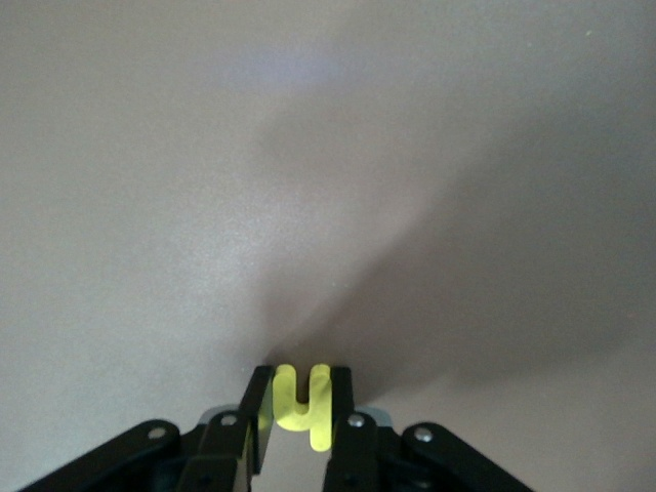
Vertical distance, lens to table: 144 mm
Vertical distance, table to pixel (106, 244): 0 mm
